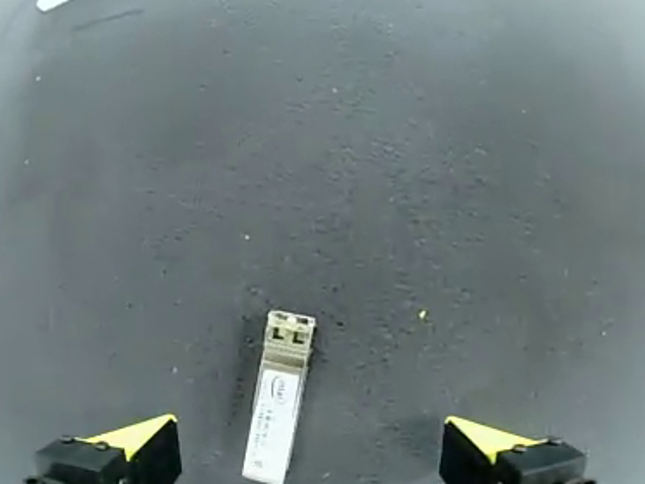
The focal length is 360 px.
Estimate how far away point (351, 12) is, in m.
0.121
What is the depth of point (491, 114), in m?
0.113
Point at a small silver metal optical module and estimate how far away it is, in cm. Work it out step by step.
Location: (279, 422)
Edge pixels: (254, 394), (302, 402)
Span in the image = sqrt((302 - 254)^2 + (402 - 394)^2) = 49 px
Physical span ≈ 1.5 cm
Distance = focal length * physical span / span in the image = 360 * 1.5 / 49 = 11.0 cm
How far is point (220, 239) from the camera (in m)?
0.117
